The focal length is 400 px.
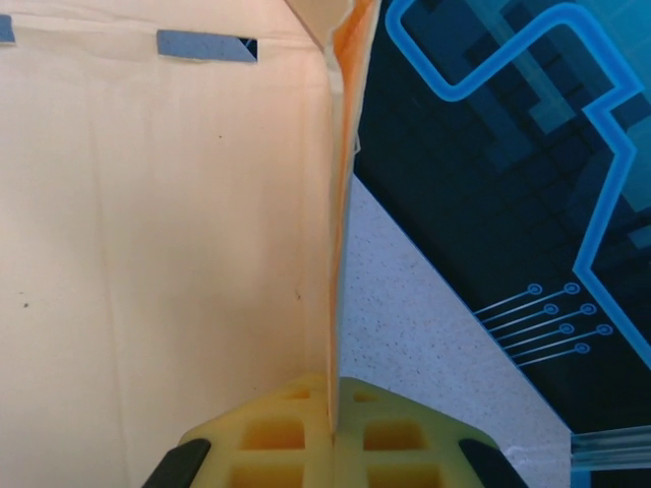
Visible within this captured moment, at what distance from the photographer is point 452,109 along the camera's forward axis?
0.468 m

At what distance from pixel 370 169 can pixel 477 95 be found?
0.541 feet

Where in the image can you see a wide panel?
(154, 255)

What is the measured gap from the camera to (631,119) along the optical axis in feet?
1.306

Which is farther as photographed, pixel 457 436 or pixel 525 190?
pixel 525 190

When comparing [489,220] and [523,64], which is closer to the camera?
[523,64]

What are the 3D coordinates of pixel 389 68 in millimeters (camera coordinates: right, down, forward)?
(75, -216, 477)

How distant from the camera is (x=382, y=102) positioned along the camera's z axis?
499 mm

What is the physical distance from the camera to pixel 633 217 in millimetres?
440

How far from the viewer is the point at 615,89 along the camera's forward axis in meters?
0.392

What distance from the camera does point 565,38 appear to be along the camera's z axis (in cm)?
38.9

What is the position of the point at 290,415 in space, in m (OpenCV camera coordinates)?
(-0.007, 0.030, 0.072)

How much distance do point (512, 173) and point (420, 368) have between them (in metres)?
0.255

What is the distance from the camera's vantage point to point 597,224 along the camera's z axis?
460mm

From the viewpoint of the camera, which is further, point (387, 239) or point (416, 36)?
point (387, 239)

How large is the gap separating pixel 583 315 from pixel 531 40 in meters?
0.350

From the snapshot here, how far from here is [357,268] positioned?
0.459 metres

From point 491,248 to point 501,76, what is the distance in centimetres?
21.6
